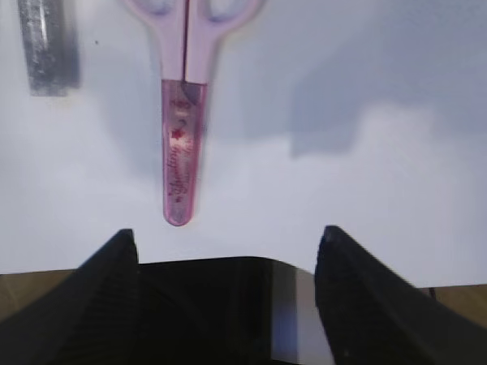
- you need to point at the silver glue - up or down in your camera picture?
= up
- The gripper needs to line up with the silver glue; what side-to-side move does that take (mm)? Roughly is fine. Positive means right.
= -68
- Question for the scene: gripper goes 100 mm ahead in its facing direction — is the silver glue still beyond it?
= No
